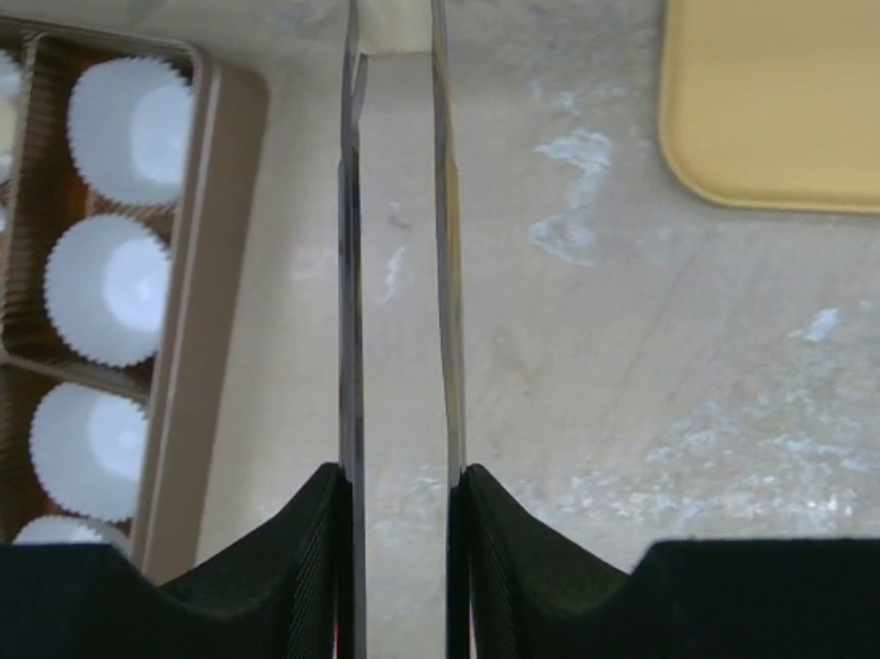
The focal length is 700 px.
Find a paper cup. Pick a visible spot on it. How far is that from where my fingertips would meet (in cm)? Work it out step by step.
Where the fingertips would meet: at (405, 470), depth ≈ 14.6 cm
Paper cup: at (132, 105), depth ≈ 33.5 cm
Ahead = object depth − fingertip depth = 33.5 − 14.6 = 18.9 cm
Right of the fingertips ≈ -13.5 cm
Down from the fingertips ≈ -13.0 cm
Straight-line distance = √(ahead² + right² + down²) = √(18.9² + (-13.5)² + (-13.0)²) = 26.6 cm
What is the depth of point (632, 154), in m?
0.303
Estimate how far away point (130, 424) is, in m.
0.365
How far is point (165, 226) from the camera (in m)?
0.338
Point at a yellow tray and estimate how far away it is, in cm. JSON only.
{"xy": [872, 50], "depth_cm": 27.5}
